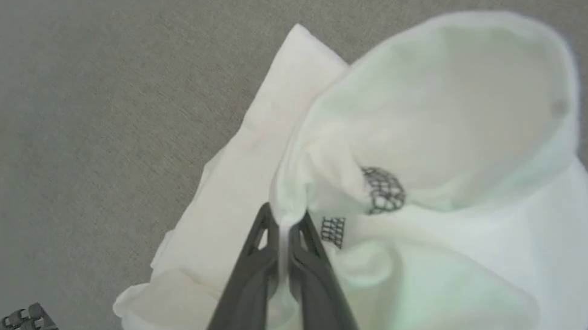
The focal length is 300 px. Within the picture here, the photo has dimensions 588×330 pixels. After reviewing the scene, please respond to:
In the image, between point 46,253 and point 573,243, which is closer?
point 573,243

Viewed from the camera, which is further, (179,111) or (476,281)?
(179,111)

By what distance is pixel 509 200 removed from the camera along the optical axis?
151 millimetres

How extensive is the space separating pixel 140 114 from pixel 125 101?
0.73 inches

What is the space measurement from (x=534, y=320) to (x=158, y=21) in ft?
0.95

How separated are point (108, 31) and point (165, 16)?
5.2 cm

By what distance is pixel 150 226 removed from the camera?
0.602 ft

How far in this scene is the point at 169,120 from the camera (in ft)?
0.64

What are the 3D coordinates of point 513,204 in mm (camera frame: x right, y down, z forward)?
(107, 19, 151)

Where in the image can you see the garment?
[464, 117]

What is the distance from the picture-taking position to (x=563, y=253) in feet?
0.48

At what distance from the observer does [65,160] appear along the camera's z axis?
0.688ft

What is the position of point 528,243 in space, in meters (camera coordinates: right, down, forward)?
(0.114, 0.038, 0.148)

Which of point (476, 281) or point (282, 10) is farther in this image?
point (282, 10)

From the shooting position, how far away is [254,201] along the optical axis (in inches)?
6.67

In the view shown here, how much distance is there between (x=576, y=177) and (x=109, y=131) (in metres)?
0.28

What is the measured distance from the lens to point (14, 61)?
248 millimetres

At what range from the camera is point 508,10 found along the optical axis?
7.32 inches
